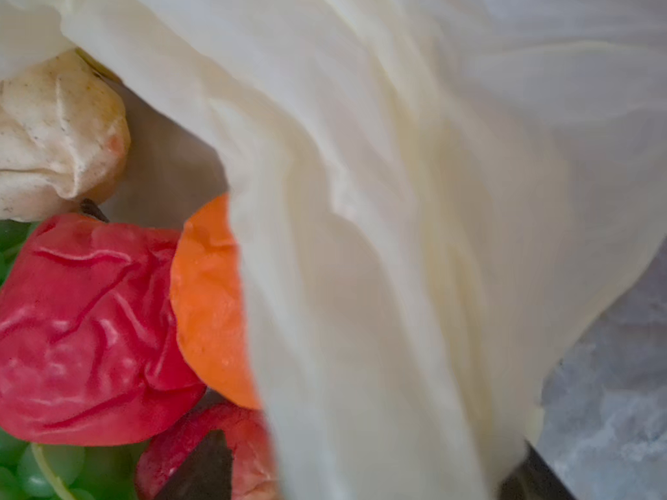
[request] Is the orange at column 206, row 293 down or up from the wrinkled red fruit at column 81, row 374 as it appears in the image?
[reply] Up.
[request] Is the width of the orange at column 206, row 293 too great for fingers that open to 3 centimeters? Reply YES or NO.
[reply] NO.
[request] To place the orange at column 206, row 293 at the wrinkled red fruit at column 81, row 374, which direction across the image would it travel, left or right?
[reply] Left.
